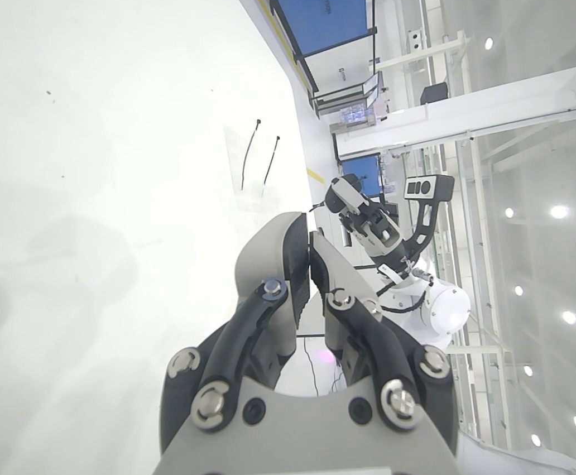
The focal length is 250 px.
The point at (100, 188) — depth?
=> It's about 174 mm away.
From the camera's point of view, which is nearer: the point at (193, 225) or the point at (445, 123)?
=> The point at (193, 225) is the nearer one.
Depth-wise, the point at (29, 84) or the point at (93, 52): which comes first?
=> The point at (29, 84) sits closer.
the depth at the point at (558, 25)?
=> Roughly 2432 mm from the viewpoint.
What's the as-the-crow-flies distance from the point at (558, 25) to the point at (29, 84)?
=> Best guess: 4579 mm.
